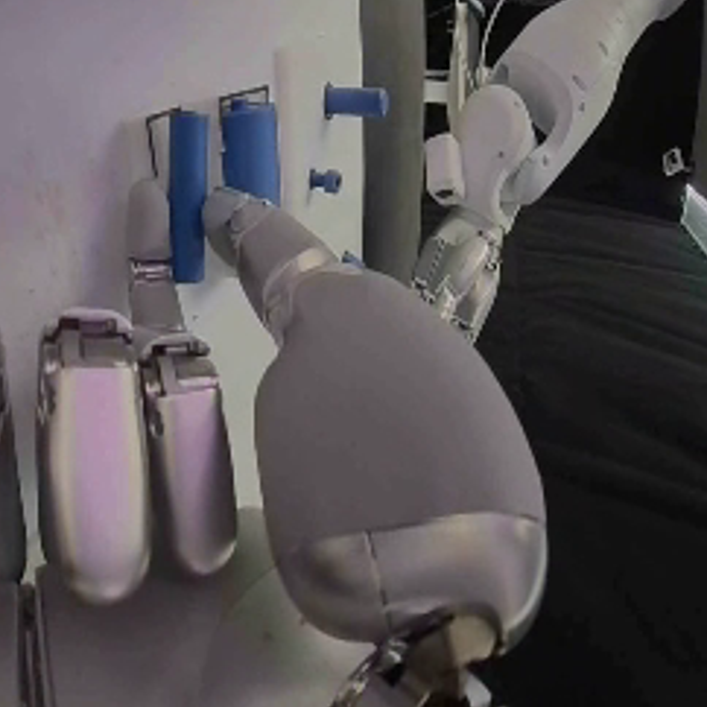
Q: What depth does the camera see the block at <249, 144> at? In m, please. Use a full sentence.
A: The range from the camera to the block at <249, 144> is 0.148 meters.
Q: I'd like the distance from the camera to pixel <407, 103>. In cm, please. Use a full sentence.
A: Seen from the camera, pixel <407, 103> lies at a depth of 52.8 centimeters.
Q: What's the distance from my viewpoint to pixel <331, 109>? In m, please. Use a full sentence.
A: The distance from the camera to pixel <331, 109> is 0.256 meters.
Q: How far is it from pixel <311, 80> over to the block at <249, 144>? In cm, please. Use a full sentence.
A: Pixel <311, 80> and the block at <249, 144> sit about 11.6 centimeters from each other.
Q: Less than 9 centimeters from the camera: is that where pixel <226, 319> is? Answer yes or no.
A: No
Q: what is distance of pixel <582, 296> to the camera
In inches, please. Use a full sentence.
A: Measured from the camera, pixel <582, 296> is 69.8 inches away.
